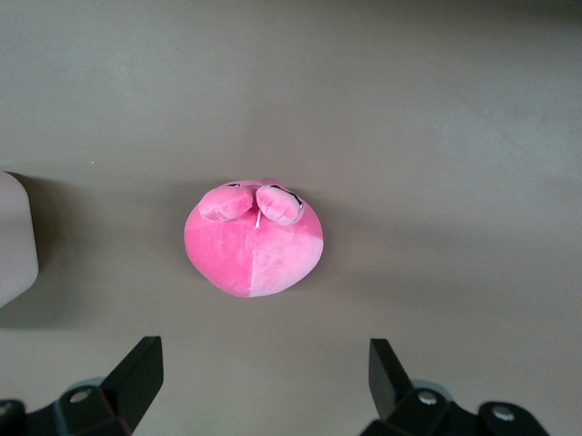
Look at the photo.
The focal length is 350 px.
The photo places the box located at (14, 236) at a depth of 492 millimetres.
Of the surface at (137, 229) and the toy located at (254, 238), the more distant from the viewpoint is the surface at (137, 229).
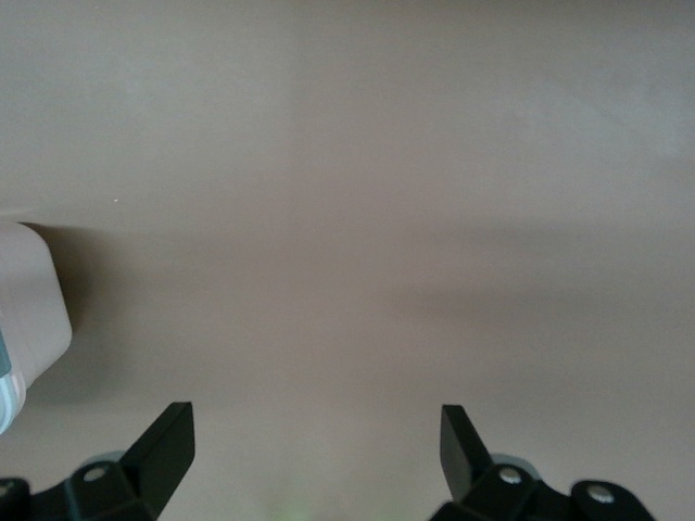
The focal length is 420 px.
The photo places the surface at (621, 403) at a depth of 623 millimetres.
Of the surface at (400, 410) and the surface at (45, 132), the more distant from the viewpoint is the surface at (400, 410).
